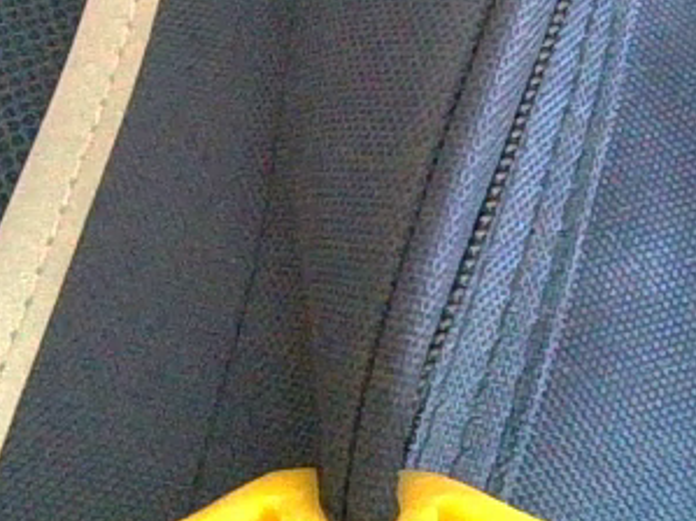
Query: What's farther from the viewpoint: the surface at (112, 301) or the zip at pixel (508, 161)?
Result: the surface at (112, 301)
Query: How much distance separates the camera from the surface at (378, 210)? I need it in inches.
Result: 3.6 inches
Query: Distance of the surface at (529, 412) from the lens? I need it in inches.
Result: 3.9 inches
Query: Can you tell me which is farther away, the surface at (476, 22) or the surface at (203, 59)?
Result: the surface at (203, 59)
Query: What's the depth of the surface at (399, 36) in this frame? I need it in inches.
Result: 3.7 inches
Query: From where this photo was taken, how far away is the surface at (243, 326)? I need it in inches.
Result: 4.3 inches
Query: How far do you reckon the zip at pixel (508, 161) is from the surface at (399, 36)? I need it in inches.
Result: 0.7 inches
